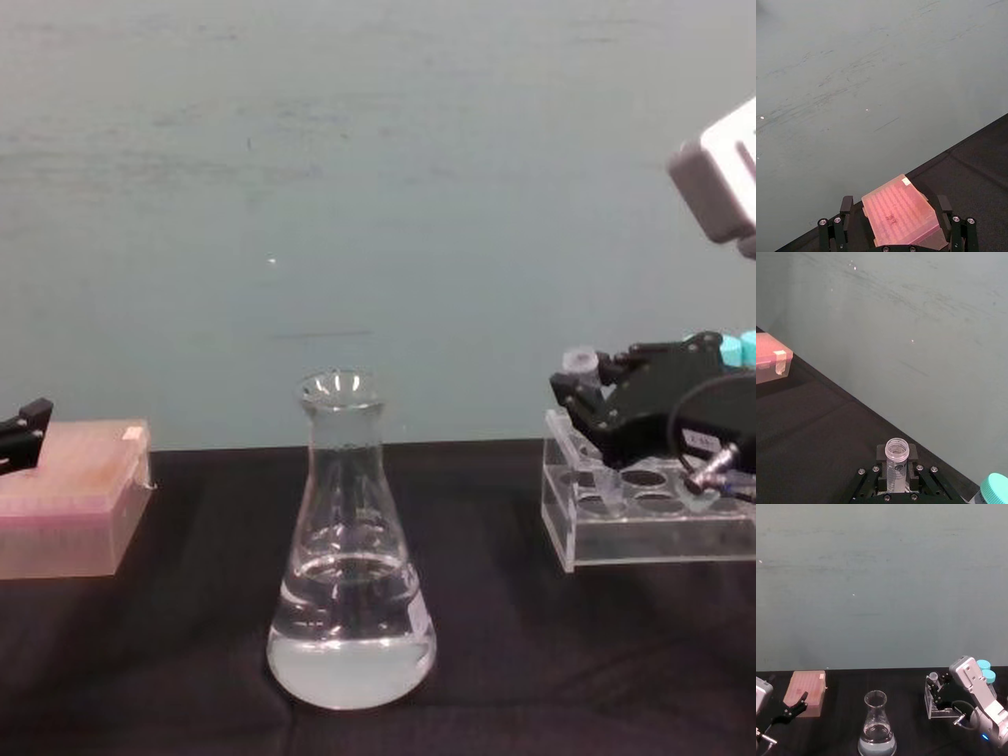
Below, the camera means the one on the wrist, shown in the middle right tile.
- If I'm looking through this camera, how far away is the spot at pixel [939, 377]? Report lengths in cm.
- 69 cm
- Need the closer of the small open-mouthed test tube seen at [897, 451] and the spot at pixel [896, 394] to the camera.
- the small open-mouthed test tube seen at [897, 451]
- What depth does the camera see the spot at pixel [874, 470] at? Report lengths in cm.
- 13 cm
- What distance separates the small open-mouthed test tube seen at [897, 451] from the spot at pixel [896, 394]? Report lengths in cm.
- 64 cm
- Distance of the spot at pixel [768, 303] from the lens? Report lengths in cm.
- 101 cm
